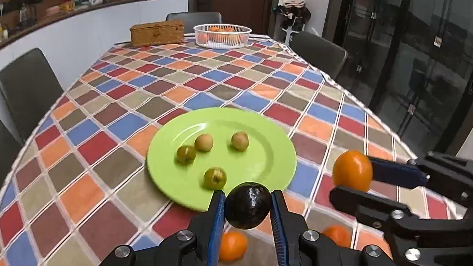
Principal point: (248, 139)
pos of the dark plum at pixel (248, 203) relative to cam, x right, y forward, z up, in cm (0.1, 10.7, -3.1)
